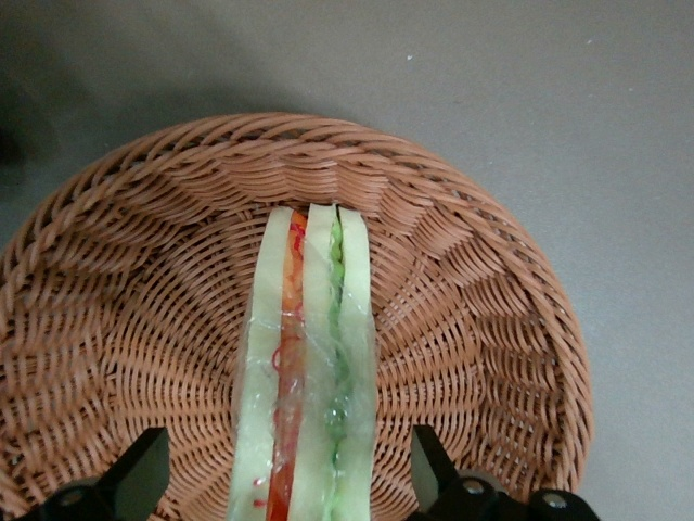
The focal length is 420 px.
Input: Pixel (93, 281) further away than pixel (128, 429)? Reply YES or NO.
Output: NO
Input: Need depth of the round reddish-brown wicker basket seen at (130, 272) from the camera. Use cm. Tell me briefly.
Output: Somewhere near 22.3 centimetres.
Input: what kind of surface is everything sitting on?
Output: it's a plain, smooth grey surface.
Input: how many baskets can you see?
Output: just one
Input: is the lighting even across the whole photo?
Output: no, the top left is darker
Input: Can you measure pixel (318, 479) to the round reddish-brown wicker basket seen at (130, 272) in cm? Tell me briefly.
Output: Around 15.3 centimetres.
